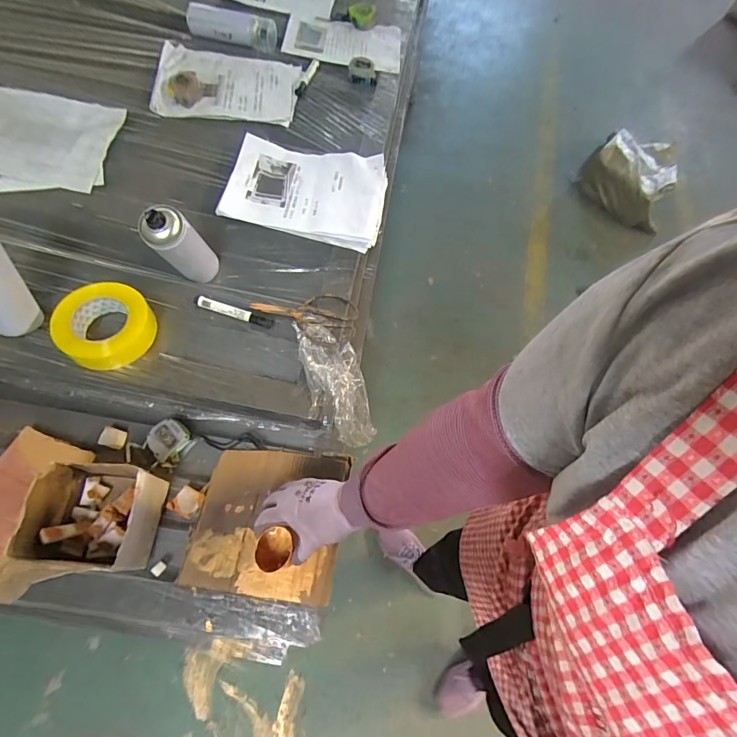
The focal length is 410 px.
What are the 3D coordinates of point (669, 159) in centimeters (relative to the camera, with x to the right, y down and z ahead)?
(150.1, -104.3, 203.4)

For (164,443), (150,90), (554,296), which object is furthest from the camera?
(554,296)

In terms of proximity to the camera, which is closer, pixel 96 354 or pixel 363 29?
pixel 96 354

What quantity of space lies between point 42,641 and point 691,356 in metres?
1.46

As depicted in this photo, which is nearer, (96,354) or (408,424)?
(96,354)

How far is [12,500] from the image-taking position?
0.63 metres

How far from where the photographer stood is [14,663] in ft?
3.31

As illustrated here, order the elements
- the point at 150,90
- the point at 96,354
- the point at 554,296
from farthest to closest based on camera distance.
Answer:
the point at 554,296, the point at 150,90, the point at 96,354

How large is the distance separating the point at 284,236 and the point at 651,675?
2.475 feet

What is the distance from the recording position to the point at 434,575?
1074mm

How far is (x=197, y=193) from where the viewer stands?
795 mm

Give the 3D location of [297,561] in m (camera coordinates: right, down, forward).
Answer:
(-0.100, 0.270, 0.571)

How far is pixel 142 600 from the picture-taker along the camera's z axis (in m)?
0.59

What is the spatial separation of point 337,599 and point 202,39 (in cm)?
150.0

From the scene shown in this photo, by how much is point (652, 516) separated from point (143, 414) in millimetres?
731

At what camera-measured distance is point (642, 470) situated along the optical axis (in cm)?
18.9

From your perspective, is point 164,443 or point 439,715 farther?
point 439,715

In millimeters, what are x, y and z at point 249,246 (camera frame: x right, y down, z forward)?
(-220, -226, 757)

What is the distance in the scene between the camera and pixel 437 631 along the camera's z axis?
1.14 metres

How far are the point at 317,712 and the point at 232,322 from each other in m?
1.03

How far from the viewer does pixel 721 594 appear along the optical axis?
173mm

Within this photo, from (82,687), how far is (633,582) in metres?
1.37

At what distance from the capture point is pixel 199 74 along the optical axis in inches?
36.45
